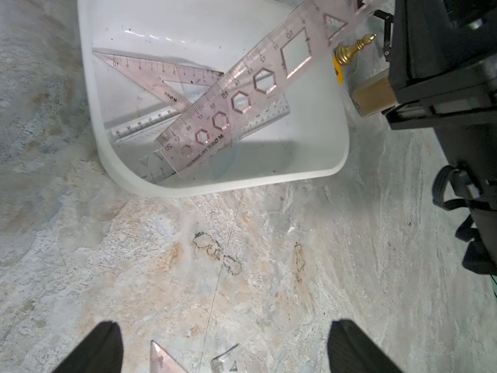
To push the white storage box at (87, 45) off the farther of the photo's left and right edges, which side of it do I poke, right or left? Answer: left
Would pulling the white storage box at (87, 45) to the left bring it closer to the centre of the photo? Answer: no
